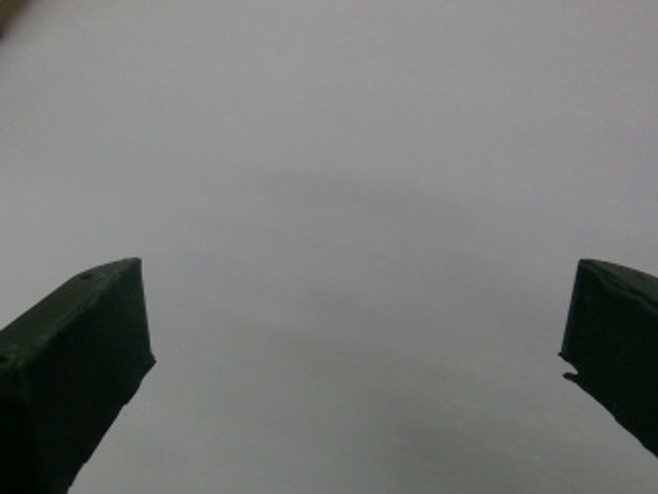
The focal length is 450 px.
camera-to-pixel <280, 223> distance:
17.0 centimeters
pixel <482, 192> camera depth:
17.5 centimeters
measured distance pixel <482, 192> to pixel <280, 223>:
7.9 centimeters
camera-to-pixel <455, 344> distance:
14.6 centimeters
